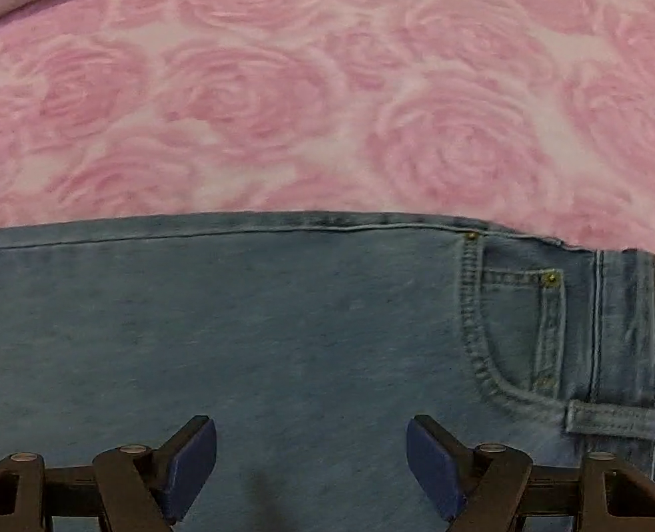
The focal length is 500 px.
Of the point at <48, 131> and the point at <36, 297>, which lies nearer to the camera?
Answer:
the point at <36, 297>
depth of the point at <302, 340>
(in cm) Roughly is fine.
Answer:
22 cm
Give the 3D distance separating the point at <302, 340> and the point at <36, 297>. (in cm) Roughly is fine.
Answer:
16 cm
What's the camera depth reading for the point at <222, 145> in cm? Roughly is fine.
Answer:
30 cm
